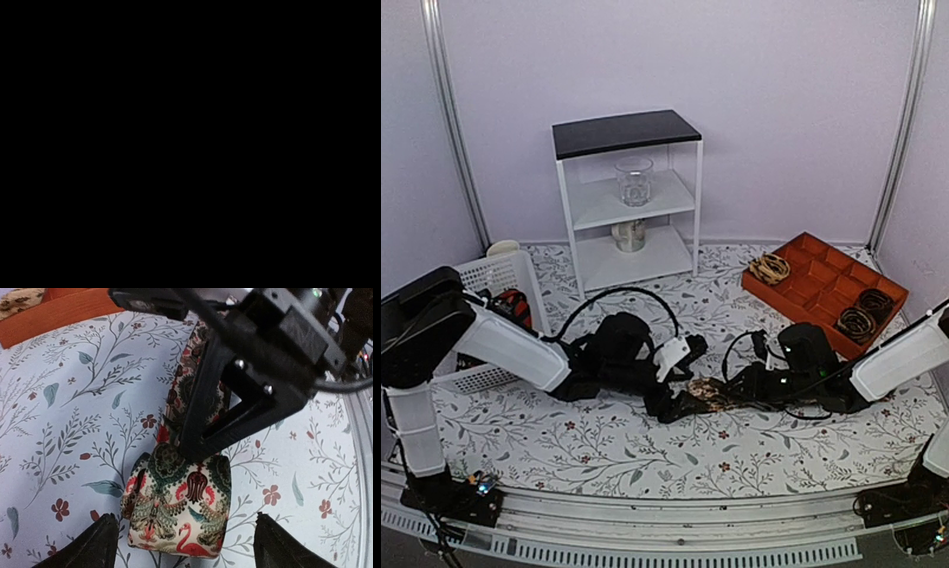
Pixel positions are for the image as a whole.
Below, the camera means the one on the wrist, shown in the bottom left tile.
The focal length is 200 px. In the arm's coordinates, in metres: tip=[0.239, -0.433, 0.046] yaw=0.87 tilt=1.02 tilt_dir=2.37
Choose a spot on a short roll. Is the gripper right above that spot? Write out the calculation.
Short roll: pixel (175, 504)
Going straight down, the gripper lands at: (185, 526)
Offset right in the picture ≈ -0.006 m
Offset up in the picture ≈ 0.010 m
Picture right, in the arm's axes = (cos(yaw), sin(yaw)) = (cos(0.87), sin(0.87)) = (0.645, 0.764)
Picture up, in the arm's axes = (-sin(yaw), cos(yaw)) = (-0.764, 0.645)
Move = offset right × picture right + offset up × picture up = -0.006 × (0.645, 0.764) + 0.010 × (-0.764, 0.645) = (-0.012, 0.002) m
Target = tip + move = (0.239, -0.433) + (-0.012, 0.002) = (0.227, -0.431) m
Length of the move = √((-0.012)² + 0.002²) = 0.012 m
Lined up (within 0.02 m)? 0.012 < 0.02, so yes
